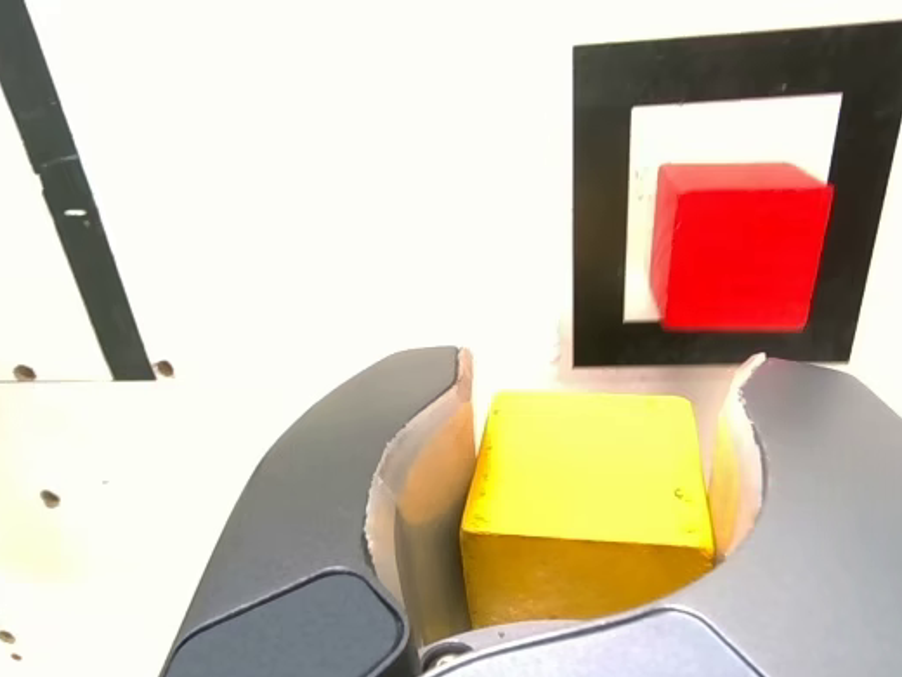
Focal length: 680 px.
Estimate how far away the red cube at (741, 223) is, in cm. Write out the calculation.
Real size ≈ 4.8 cm
Edges: (741, 165), (741, 330)
Size in the image = 330 - 165 = 165 px
Depth = focal length × real size / size in the image = 680 × 4.8 / 165 = 19.8 cm
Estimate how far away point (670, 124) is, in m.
0.21
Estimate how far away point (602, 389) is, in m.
0.26
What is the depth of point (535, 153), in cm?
21.8
